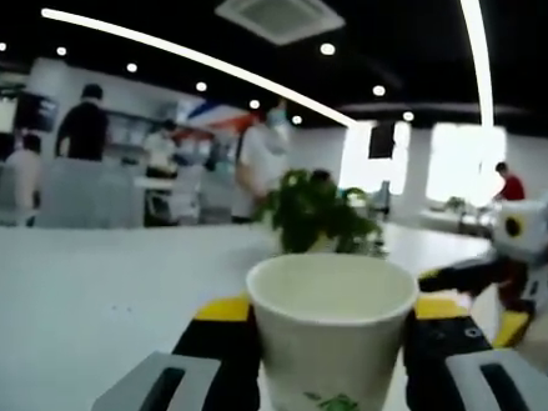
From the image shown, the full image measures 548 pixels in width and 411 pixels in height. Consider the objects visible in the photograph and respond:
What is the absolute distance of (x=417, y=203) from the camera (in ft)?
16.485

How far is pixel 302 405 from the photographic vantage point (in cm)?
8.8

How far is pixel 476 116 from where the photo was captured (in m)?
4.056

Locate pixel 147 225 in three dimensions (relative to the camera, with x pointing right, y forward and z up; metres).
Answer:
(-1.385, 2.671, -0.235)

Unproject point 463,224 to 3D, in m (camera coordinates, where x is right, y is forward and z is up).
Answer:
(2.132, 2.473, -0.259)

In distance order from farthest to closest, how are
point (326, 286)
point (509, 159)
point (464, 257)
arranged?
point (509, 159)
point (464, 257)
point (326, 286)

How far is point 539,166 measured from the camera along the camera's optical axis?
306.3 centimetres

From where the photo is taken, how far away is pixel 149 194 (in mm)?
2618

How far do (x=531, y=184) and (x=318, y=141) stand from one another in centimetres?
514.1

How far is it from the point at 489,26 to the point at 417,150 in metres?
3.606

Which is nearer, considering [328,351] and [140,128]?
[328,351]

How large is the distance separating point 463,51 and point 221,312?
3754 millimetres

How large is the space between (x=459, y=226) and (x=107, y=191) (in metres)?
3.213

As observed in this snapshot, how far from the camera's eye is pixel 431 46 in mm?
2464

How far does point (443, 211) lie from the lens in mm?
3480

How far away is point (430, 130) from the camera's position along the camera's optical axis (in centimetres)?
481.6

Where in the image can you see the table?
[73,314]

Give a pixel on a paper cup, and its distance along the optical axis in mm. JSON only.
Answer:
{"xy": [330, 357], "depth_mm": 77}

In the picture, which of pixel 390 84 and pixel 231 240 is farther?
pixel 390 84
